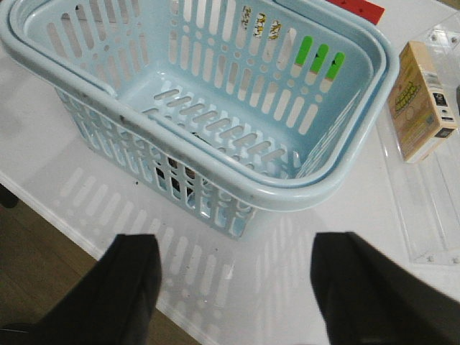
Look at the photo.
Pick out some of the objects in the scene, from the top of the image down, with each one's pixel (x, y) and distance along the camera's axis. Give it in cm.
- light blue plastic basket: [230, 111], 49.5 cm
- small cardboard box: [422, 118], 45.6 cm
- clear plastic container: [426, 193], 47.5 cm

